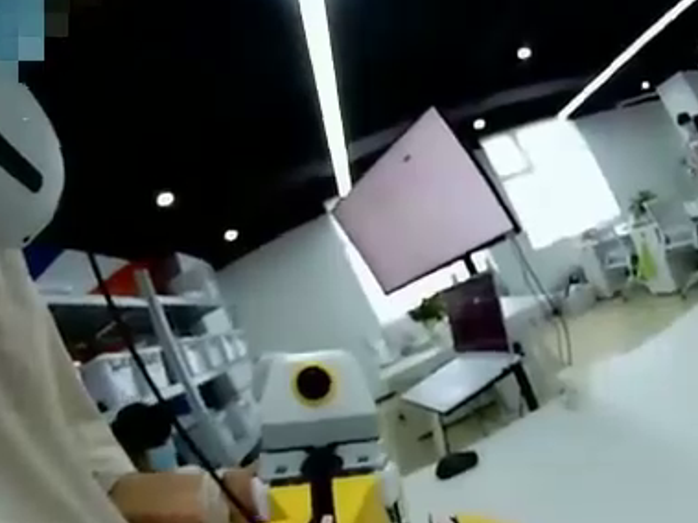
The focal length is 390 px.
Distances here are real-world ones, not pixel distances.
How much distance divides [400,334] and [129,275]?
7.401 feet

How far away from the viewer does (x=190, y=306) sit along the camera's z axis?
2859 mm

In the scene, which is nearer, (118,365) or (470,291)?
(470,291)

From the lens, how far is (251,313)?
496.8 centimetres

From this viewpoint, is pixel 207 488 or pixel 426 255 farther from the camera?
pixel 426 255

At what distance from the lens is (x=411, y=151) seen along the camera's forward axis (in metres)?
0.963

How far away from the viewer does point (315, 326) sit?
483.1 centimetres

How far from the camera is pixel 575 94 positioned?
4.376m

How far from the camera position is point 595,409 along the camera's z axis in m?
0.651

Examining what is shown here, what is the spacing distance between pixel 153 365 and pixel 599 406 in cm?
203.5

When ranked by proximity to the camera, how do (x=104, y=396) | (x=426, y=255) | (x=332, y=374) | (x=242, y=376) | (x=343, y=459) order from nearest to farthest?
(x=343, y=459)
(x=332, y=374)
(x=426, y=255)
(x=104, y=396)
(x=242, y=376)

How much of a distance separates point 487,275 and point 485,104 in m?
3.775

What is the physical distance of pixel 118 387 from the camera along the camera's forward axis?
1.470m

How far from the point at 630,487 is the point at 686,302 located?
3403 mm

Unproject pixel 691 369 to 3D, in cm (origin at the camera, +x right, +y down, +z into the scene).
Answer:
(70.7, 18.3, 55.4)

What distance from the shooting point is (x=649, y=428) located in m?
0.480

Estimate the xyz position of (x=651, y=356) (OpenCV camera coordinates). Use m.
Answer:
(0.735, 0.196, 0.724)

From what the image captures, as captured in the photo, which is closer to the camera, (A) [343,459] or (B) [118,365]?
(A) [343,459]

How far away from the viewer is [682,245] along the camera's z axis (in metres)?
2.650

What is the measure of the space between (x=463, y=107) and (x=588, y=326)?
9.107 feet

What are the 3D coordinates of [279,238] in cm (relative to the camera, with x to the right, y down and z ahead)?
(-91.6, -31.8, 508.6)

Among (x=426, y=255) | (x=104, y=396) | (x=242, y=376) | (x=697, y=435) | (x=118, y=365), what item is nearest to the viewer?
(x=697, y=435)

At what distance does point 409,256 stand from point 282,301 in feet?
12.993
